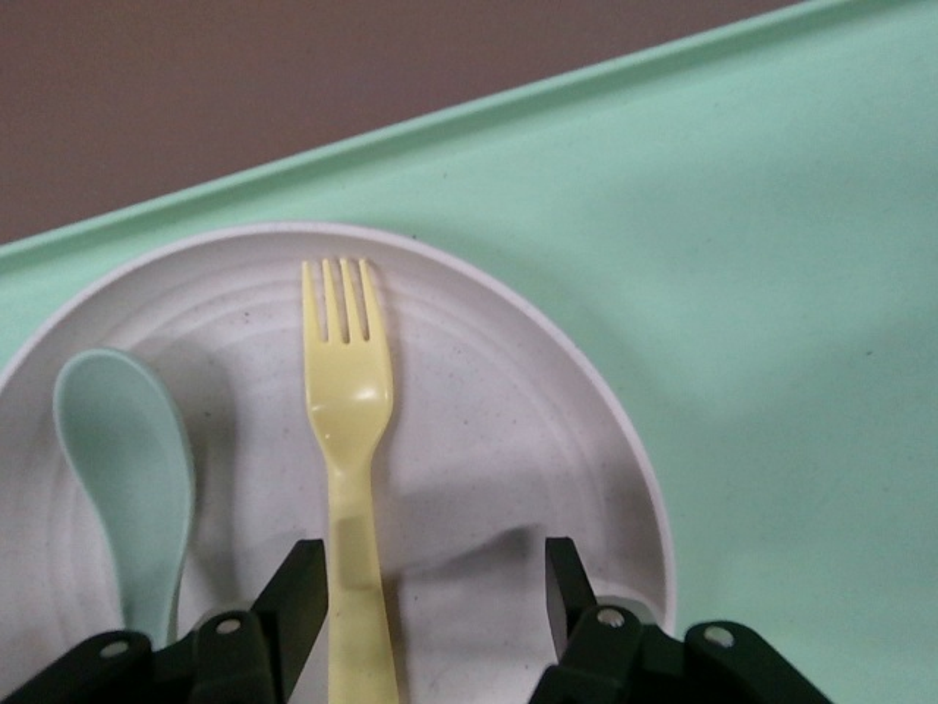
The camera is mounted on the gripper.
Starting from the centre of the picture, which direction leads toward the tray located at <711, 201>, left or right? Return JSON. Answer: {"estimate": "right"}
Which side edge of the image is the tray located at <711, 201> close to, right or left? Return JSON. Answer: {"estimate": "right"}
